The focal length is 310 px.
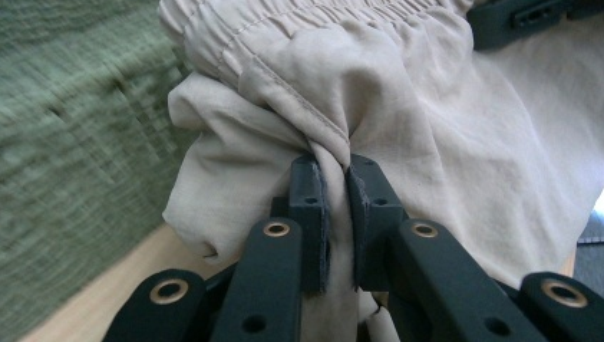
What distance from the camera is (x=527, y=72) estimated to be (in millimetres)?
184

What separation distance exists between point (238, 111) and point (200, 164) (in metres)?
0.034

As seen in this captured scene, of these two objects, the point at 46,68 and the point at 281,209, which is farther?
the point at 46,68

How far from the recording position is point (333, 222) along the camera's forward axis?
0.303ft

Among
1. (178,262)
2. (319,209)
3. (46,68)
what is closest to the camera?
(319,209)

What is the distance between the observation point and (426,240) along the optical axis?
0.227ft

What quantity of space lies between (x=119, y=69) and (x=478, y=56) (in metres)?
0.311

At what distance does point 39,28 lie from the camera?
1.010 feet

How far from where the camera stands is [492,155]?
0.473 feet

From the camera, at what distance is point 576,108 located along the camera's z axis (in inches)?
7.17

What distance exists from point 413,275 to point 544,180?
141mm

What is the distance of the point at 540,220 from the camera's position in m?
0.137

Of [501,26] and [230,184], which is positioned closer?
[230,184]

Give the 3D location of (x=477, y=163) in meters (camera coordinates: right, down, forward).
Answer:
(0.078, -0.003, 0.138)

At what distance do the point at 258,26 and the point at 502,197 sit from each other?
0.406 ft

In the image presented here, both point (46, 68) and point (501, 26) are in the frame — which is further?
point (46, 68)

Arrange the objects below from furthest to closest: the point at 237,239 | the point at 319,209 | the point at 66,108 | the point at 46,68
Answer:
the point at 46,68 → the point at 66,108 → the point at 237,239 → the point at 319,209

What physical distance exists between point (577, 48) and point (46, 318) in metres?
0.333

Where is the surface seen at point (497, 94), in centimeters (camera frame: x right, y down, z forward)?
(11.0, -4.3, 17.4)

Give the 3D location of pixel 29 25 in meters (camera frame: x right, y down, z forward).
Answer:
(-0.264, -0.141, 0.301)

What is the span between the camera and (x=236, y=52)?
0.373 ft

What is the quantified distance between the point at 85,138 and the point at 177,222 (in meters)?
0.184

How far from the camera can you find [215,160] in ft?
0.405
